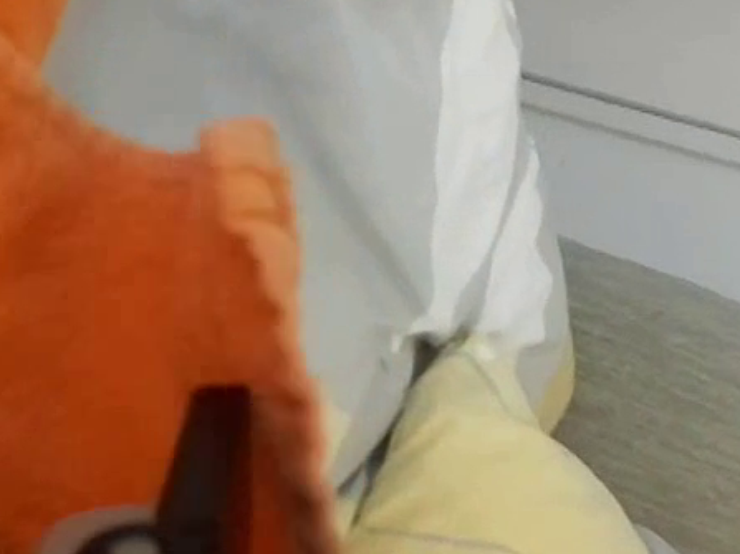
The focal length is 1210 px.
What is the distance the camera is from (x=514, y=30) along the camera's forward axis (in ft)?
1.707

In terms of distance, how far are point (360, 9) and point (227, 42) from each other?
0.229 ft

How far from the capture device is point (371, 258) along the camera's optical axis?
1.509 ft

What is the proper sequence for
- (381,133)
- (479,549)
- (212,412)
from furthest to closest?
1. (479,549)
2. (381,133)
3. (212,412)

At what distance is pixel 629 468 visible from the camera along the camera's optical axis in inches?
31.03

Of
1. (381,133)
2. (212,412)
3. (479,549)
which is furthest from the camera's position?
(479,549)

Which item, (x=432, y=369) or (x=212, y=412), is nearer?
(x=212, y=412)

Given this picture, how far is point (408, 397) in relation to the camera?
0.543 meters

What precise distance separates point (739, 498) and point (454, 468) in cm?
31.7

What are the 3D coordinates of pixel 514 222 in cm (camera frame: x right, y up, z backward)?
(6.7, 2.5, -56.5)

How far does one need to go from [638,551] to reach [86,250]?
460mm

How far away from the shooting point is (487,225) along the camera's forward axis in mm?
533

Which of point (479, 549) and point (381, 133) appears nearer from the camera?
point (381, 133)

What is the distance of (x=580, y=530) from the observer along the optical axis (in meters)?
0.554

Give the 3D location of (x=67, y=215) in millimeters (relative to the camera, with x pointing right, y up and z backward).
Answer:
(-44, 9, -174)

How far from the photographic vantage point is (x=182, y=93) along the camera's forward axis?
32.8 centimetres

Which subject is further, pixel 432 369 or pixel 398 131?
pixel 432 369

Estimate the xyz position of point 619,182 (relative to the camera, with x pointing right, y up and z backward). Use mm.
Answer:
(259, 98, -1269)

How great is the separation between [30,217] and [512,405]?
0.422 m

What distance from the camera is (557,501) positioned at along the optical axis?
554mm

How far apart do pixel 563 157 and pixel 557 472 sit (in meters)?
0.777

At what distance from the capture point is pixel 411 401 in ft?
1.785
